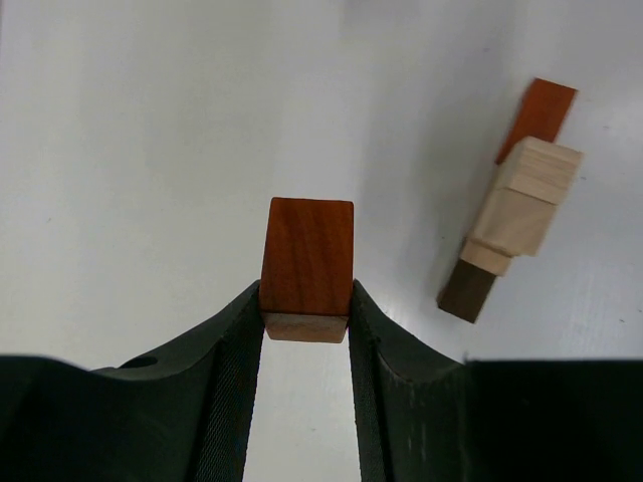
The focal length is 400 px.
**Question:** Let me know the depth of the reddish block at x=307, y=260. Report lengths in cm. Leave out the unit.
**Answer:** 13.0

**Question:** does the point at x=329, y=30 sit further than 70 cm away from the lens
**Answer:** no

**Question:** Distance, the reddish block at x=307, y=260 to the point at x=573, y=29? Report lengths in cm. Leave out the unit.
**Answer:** 30.4

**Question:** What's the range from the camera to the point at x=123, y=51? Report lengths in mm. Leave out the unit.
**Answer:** 384

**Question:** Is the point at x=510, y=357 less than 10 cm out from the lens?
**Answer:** no

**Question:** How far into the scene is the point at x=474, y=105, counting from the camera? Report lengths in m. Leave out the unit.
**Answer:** 0.312

